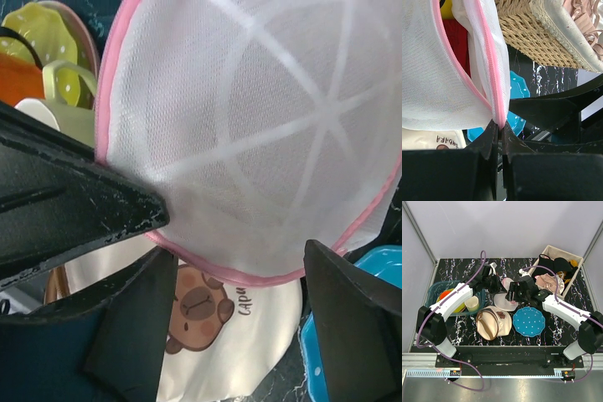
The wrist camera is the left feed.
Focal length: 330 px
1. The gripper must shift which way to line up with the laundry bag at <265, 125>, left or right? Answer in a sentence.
To bring the tool in line with the laundry bag at <265, 125>, nudge it right.
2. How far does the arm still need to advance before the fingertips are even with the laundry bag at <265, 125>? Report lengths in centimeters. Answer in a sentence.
Only counting the approach direction, the laundry bag at <265, 125> is forward of the fingertip plane by 2.3 cm.
